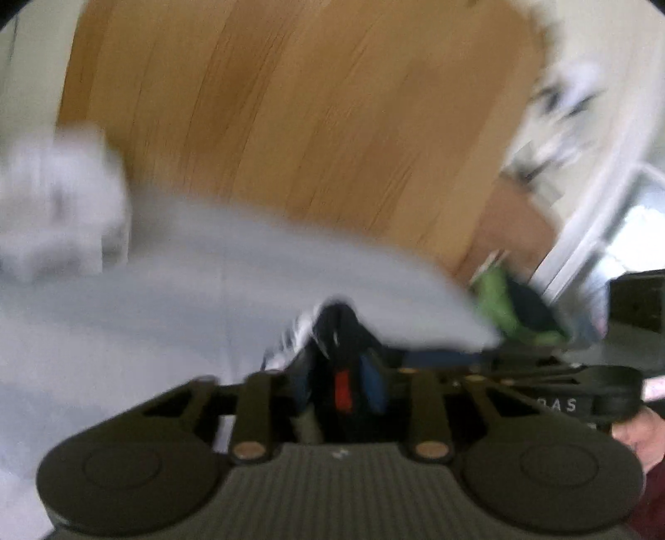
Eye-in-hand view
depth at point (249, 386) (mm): 86
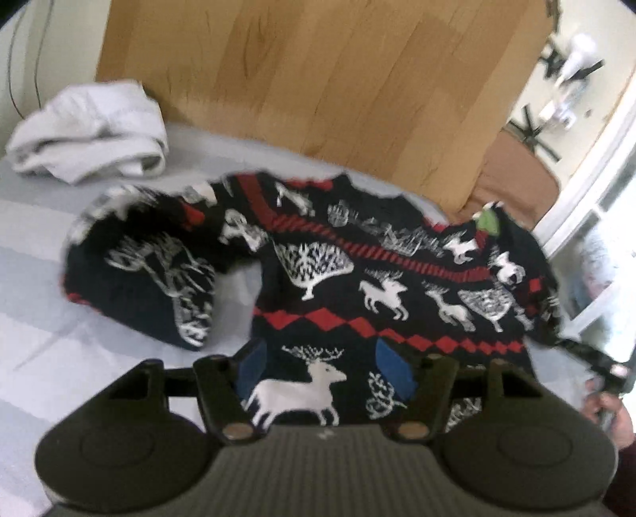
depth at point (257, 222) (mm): 271
